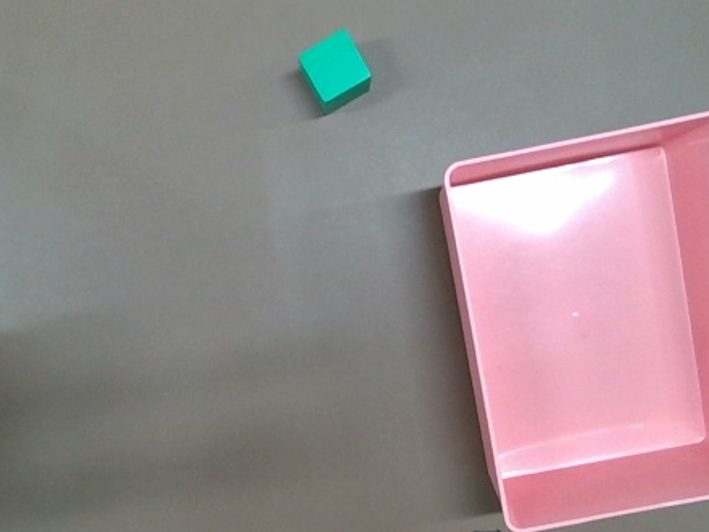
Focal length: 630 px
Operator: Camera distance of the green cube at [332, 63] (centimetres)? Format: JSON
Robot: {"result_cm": 54.4}
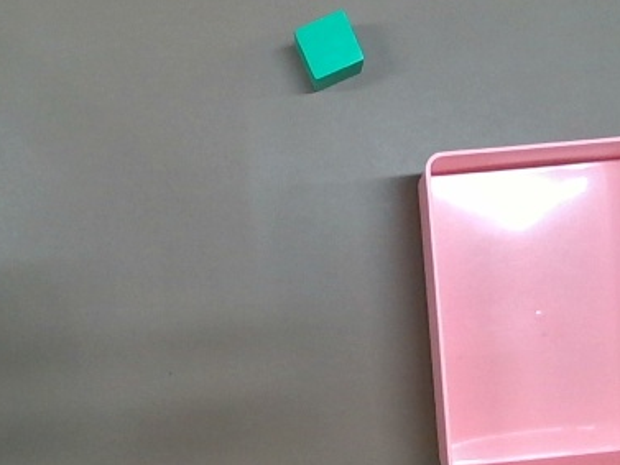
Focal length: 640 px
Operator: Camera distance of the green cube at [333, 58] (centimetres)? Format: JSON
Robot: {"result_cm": 56.5}
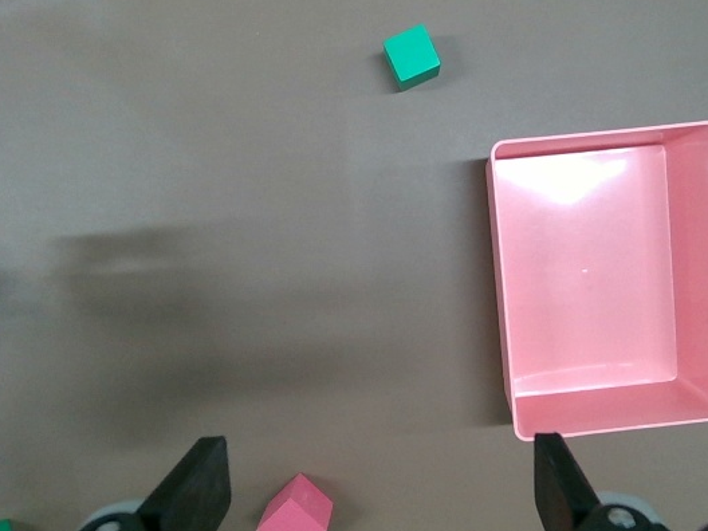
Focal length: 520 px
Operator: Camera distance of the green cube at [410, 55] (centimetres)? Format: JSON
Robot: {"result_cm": 56.2}
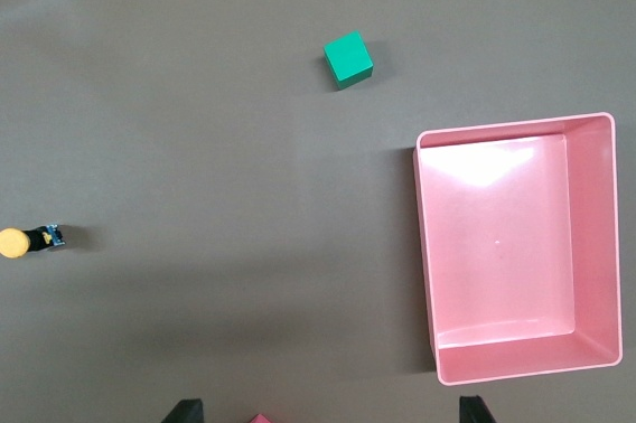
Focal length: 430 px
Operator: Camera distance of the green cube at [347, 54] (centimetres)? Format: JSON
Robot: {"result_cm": 54.3}
